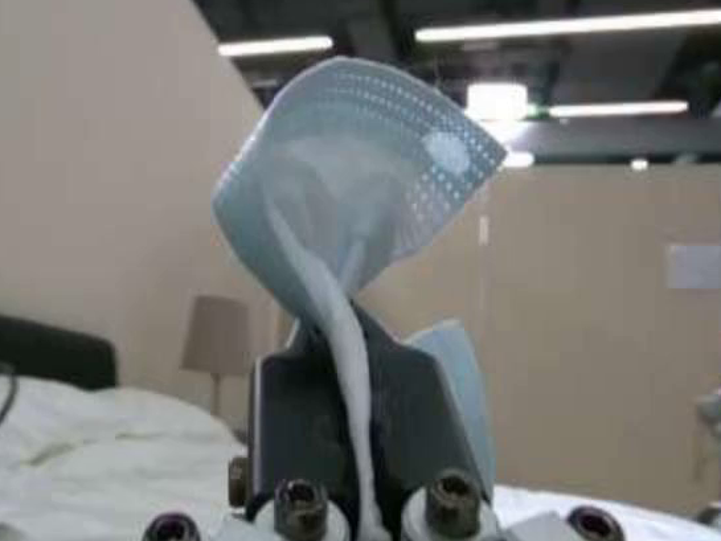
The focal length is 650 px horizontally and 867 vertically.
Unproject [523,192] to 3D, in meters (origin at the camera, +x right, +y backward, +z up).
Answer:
(0.939, -4.022, 0.336)

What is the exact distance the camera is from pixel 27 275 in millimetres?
1758

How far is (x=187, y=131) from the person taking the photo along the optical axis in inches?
107.86

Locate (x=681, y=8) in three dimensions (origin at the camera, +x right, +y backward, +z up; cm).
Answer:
(257.6, -579.4, 158.0)

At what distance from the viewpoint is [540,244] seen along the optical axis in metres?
3.939

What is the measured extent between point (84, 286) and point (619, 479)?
9.516 feet

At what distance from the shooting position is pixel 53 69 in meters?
1.906

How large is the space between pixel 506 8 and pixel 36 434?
5.265 metres

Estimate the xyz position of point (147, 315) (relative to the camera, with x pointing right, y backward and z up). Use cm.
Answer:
(-81.8, -239.5, -12.8)

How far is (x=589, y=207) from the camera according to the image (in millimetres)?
3976

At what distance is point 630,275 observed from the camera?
152.01 inches

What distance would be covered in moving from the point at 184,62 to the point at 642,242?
2.653 metres

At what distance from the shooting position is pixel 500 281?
3.909 meters

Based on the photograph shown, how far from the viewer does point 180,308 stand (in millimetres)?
2659

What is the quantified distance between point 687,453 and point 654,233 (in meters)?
0.929

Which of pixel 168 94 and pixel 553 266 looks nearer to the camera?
pixel 168 94

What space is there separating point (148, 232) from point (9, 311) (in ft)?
2.546

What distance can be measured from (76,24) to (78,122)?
0.755 ft

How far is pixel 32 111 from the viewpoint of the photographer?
180.1cm
